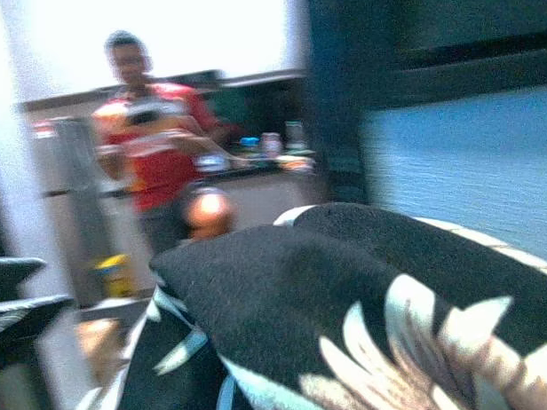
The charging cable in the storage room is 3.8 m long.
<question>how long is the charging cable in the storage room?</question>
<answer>3.8 m</answer>
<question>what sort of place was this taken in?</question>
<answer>It looks like an indoor room with a kitchen-style counter at the back.</answer>
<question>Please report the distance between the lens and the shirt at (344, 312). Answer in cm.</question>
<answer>6.9 cm</answer>
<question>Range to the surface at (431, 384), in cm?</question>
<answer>6.2 cm</answer>
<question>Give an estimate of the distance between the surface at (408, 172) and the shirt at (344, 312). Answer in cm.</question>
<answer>34.1 cm</answer>
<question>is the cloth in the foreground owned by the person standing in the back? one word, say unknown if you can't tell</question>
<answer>unknown</answer>
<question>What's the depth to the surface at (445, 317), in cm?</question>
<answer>6.5 cm</answer>
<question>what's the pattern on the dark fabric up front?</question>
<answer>pale leaves or petals</answer>
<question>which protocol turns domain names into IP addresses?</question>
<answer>DNS</answer>
